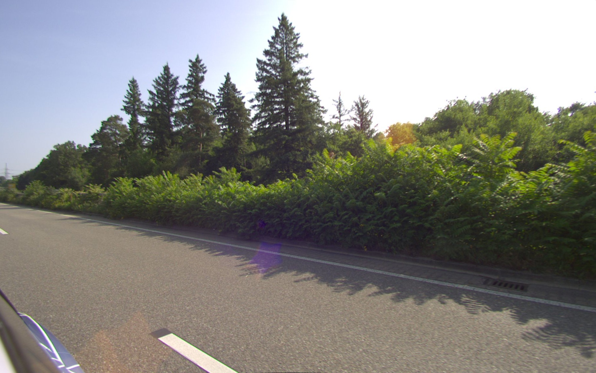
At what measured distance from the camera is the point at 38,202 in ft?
102

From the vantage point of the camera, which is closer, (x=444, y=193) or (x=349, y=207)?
(x=444, y=193)

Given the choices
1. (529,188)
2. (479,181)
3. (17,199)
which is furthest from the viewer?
(17,199)

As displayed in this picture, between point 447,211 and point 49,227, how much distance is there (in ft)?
50.9

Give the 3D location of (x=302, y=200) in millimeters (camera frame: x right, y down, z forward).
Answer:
(231, 395, 8178)

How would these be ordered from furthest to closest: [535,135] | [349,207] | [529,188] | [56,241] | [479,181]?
1. [535,135]
2. [56,241]
3. [349,207]
4. [479,181]
5. [529,188]

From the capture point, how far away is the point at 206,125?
62.2m

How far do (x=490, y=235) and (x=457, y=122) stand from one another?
40.4 meters

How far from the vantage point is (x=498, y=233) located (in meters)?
5.16

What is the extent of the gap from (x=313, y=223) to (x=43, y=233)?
33.4 ft

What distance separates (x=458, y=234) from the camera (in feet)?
18.2

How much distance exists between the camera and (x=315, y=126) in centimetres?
4393

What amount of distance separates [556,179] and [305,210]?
197 inches

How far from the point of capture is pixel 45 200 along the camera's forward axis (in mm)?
29869

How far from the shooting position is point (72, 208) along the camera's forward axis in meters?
22.3

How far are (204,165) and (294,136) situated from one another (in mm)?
24535

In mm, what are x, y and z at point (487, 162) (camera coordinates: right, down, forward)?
(4002, -462, 6385)

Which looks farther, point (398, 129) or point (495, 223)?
point (398, 129)

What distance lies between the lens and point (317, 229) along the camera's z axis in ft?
25.5

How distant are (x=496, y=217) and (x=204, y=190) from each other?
907 cm

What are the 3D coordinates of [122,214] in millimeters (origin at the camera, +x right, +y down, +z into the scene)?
(-8624, 1441, 15601)

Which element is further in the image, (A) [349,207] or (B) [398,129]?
(B) [398,129]

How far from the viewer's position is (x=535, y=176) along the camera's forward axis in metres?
5.41
